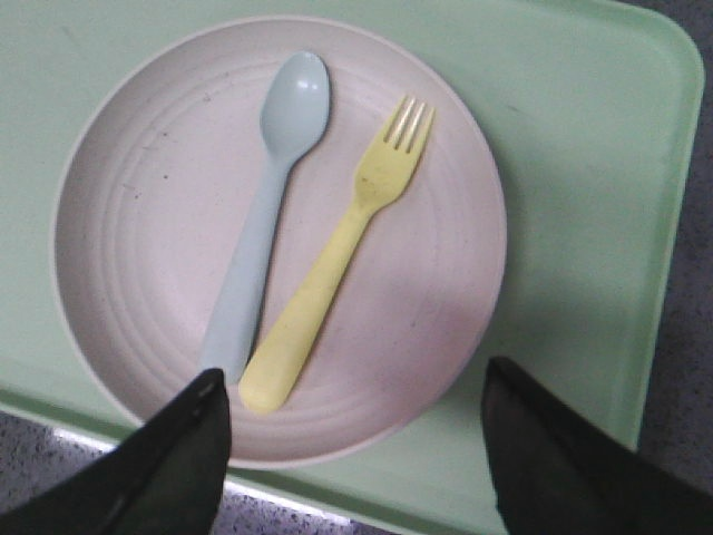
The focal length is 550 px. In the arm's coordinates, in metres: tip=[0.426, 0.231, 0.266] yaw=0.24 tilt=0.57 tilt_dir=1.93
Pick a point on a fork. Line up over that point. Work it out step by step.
Fork: at (390, 161)
Spot straight below the gripper: (387, 387)
Error right in the picture: about 0.004 m
Error up in the picture: about 0.106 m
Picture right, in the arm's axes = (cos(yaw), sin(yaw)) = (cos(0.24), sin(0.24)) = (0.971, 0.238)
Picture up, in the arm's axes = (-sin(yaw), cos(yaw)) = (-0.238, 0.971)
Move = error right * picture right + error up * picture up = 0.004 * (0.971, 0.238) + 0.106 * (-0.238, 0.971) = (-0.021, 0.104) m
Goal = tip + move = (0.426, 0.231) + (-0.021, 0.104) = (0.405, 0.335) m
Distance to move = sqrt((-0.021)^2 + 0.104^2) = 0.106 m
Already lined up (within 0.02 m)? 0.106 >= 0.02, so no
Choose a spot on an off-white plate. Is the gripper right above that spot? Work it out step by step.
Off-white plate: at (159, 184)
Spot straight below the gripper: (387, 387)
Error right in the picture: about -0.108 m
Error up in the picture: about 0.098 m
Picture right, in the arm's axes = (cos(yaw), sin(yaw)) = (cos(0.24), sin(0.24)) = (0.971, 0.238)
Picture up, in the arm's axes = (-sin(yaw), cos(yaw)) = (-0.238, 0.971)
Move = error right * picture right + error up * picture up = -0.108 * (0.971, 0.238) + 0.098 * (-0.238, 0.971) = (-0.128, 0.069) m
Goal = tip + move = (0.426, 0.231) + (-0.128, 0.069) = (0.298, 0.300) m
Distance to move = sqrt((-0.128)^2 + 0.069^2) = 0.145 m
Lined up (within 0.02 m)? 0.145 >= 0.02, so no
